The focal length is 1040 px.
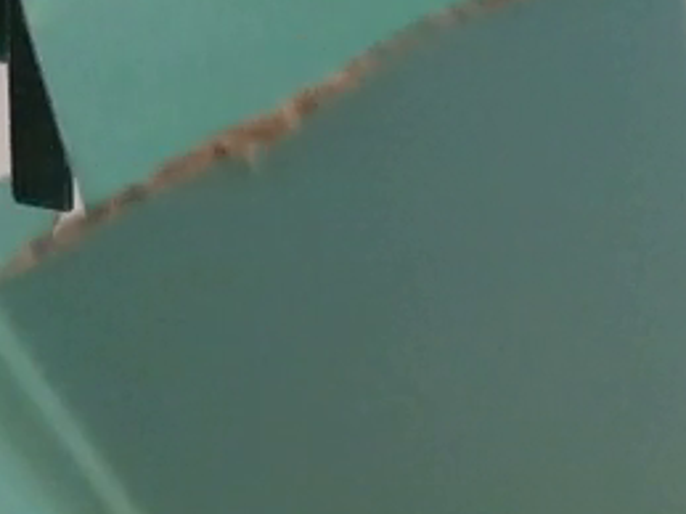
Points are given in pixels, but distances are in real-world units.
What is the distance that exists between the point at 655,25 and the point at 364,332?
2.7cm

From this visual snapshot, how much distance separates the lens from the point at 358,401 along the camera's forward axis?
0.065m

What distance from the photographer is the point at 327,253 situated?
0.199 ft

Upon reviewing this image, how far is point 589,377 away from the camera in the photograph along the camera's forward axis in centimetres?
7.4

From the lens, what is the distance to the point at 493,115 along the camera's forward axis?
0.063 meters

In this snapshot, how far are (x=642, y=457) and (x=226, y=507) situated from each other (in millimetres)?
35

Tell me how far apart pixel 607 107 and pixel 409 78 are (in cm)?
1.5

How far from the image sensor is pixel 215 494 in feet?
0.205

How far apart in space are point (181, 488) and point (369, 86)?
26 millimetres

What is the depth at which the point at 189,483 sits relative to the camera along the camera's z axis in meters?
0.061

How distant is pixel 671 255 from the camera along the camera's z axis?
74mm

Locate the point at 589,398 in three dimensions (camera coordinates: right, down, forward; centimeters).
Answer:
(1.8, 1.0, 7.5)

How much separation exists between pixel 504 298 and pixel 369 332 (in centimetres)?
1.0

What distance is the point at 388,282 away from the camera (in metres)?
0.063

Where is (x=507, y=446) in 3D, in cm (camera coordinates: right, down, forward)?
(1.2, 1.4, 7.3)

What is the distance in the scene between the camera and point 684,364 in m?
0.079

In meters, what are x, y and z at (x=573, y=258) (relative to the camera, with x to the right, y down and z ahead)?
(0.016, 0.000, 0.070)
